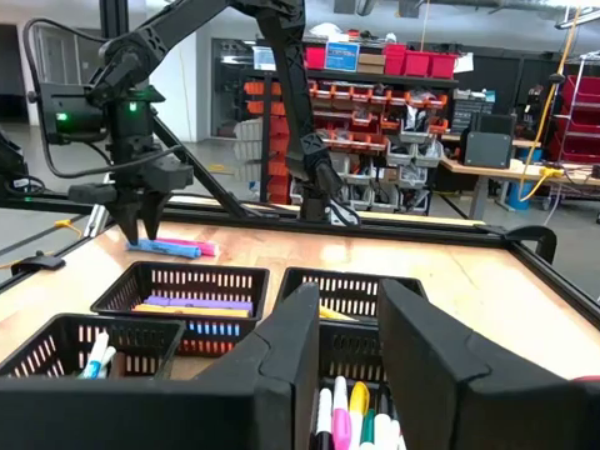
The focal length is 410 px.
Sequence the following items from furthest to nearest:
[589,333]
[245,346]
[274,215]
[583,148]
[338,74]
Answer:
1. [583,148]
2. [338,74]
3. [274,215]
4. [589,333]
5. [245,346]

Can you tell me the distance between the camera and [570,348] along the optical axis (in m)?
0.44

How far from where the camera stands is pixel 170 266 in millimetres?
477

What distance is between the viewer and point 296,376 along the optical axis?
60mm

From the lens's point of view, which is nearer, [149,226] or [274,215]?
[149,226]

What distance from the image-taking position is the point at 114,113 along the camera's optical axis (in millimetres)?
533

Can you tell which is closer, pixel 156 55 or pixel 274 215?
pixel 156 55

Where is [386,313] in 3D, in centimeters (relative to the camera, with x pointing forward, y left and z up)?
(9.3, -2.0, -2.0)

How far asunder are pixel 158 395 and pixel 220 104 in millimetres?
4625

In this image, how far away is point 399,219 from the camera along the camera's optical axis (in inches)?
33.91

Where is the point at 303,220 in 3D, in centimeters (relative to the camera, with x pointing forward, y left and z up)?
(76.5, -0.6, 0.8)

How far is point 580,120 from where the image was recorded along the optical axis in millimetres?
2947

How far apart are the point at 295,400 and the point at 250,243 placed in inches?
24.98

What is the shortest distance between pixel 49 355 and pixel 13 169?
533mm

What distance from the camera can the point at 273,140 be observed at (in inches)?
98.04

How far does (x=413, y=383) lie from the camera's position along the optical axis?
7.8 cm

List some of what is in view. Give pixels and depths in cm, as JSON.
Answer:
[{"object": "blue sign", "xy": [340, 56], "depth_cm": 199.9}]

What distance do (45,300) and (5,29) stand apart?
492.1cm
